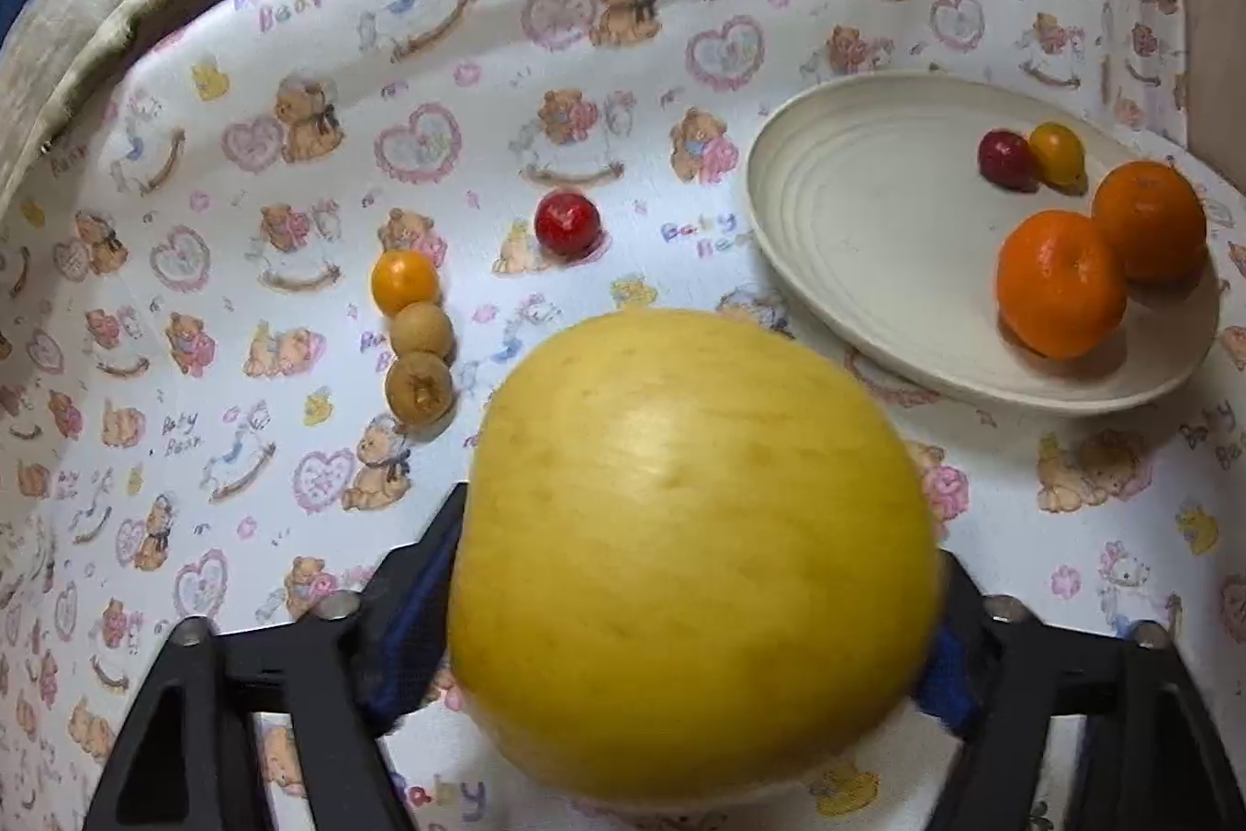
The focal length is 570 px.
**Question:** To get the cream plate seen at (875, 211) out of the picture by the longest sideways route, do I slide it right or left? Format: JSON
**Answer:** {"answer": "left"}

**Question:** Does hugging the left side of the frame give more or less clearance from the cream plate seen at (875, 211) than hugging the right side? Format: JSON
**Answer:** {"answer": "more"}

